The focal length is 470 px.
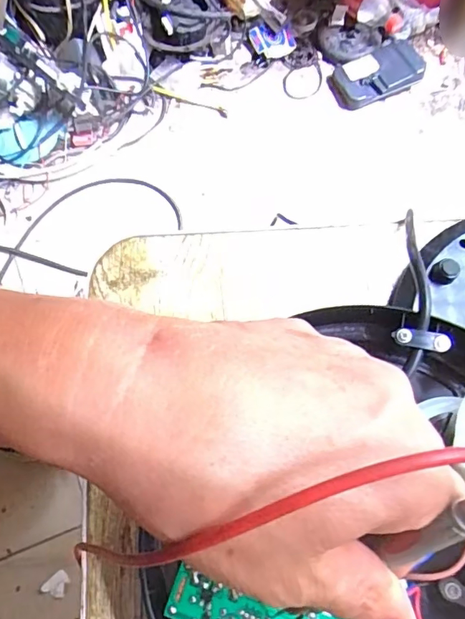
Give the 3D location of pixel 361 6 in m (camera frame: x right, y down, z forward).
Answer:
(0.268, -0.629, 0.986)

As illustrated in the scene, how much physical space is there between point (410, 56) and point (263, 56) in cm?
29.4

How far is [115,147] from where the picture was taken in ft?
3.01

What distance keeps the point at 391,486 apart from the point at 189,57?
3.253ft

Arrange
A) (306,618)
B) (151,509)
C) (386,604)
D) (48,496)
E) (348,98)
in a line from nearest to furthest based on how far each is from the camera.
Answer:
(151,509) < (386,604) < (306,618) < (48,496) < (348,98)

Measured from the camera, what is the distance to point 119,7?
903mm

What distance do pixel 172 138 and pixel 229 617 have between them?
0.89 meters

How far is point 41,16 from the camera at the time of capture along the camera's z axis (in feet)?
2.83

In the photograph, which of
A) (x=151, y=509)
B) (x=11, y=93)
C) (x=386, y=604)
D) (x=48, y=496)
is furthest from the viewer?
(x=11, y=93)

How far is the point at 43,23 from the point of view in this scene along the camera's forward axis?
34.59 inches

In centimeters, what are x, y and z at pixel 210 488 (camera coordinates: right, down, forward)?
(-0.5, 4.3, 11.3)

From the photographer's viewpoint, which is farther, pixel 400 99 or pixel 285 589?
pixel 400 99

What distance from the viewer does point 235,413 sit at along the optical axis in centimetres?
11.8

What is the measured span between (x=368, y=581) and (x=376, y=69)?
1.02m

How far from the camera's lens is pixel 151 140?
0.94 m

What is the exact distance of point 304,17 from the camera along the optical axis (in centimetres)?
101.5

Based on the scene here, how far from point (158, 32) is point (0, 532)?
91.7 centimetres

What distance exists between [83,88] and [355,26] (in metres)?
0.59

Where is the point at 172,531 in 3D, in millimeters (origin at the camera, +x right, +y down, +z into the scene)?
(-15, 55, 119)

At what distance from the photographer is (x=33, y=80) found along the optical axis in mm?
859

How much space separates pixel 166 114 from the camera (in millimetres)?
938

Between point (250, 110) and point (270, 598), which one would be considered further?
point (250, 110)

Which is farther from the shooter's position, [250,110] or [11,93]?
[250,110]
